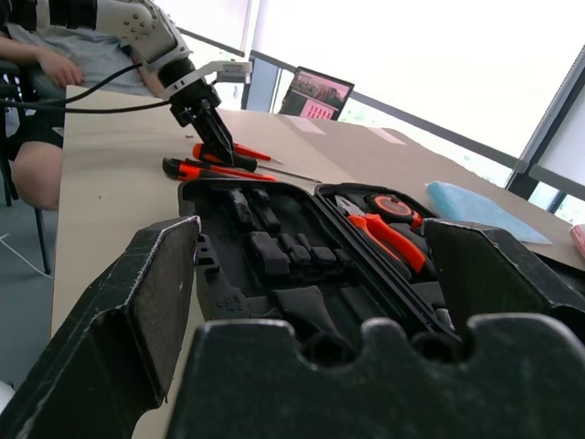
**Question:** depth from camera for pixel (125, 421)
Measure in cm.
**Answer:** 6.2 centimetres.

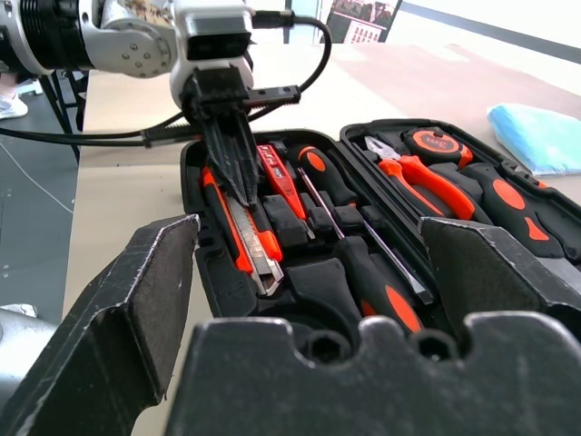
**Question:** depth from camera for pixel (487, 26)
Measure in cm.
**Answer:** 90.2 centimetres.

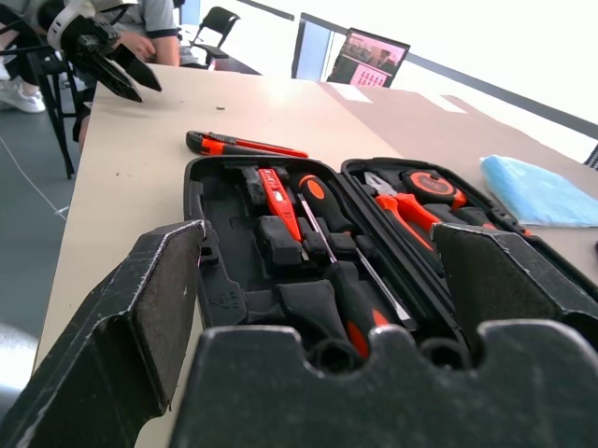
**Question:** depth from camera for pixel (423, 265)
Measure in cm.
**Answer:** 26.4 centimetres.

